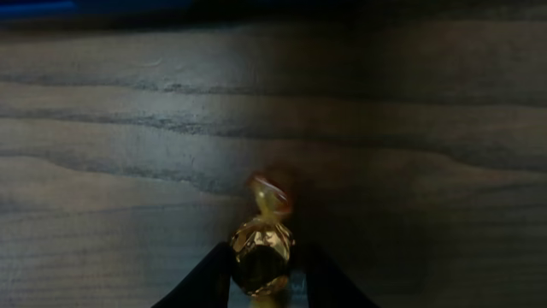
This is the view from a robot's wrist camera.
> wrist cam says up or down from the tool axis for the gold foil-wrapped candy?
up
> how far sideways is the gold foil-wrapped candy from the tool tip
0.1 inches to the left
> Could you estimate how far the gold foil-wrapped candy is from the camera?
3.3 inches
